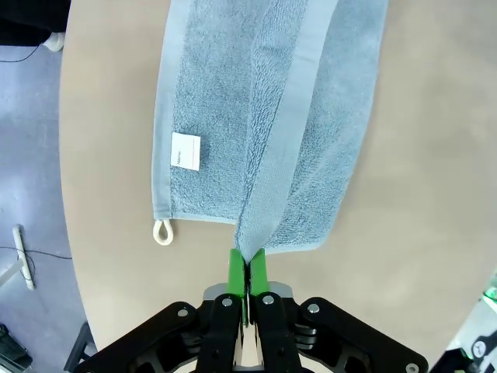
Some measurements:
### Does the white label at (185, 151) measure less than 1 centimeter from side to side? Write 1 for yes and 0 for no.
0

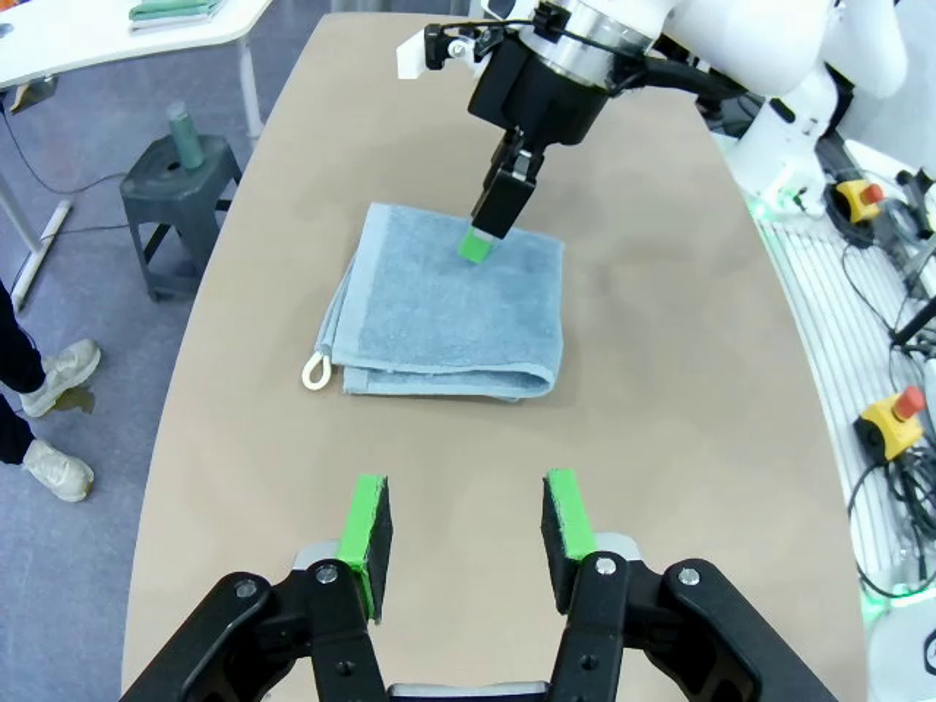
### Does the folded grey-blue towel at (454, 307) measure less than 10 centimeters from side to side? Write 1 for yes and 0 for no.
0

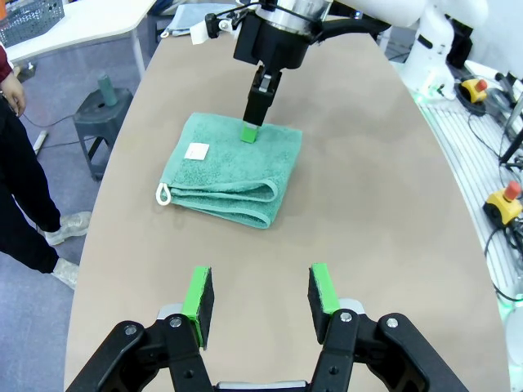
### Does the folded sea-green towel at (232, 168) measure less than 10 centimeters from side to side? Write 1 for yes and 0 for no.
0

